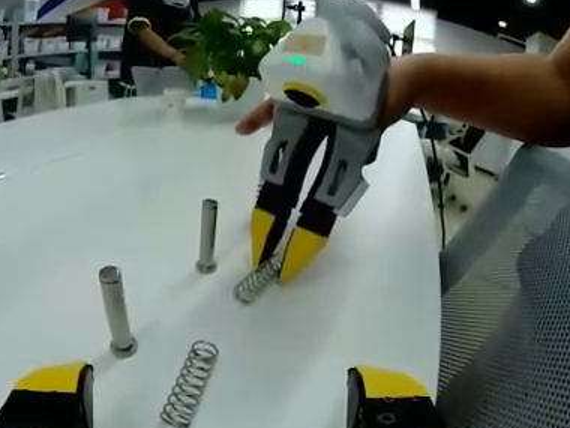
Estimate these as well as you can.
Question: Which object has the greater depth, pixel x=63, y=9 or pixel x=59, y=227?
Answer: pixel x=63, y=9

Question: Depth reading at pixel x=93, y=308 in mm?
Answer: approximately 179 millimeters

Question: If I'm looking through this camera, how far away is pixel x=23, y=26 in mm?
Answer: approximately 2566 millimeters

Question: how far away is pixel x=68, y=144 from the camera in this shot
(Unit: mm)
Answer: approximately 506 millimeters

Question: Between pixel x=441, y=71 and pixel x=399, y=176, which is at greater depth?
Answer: pixel x=399, y=176

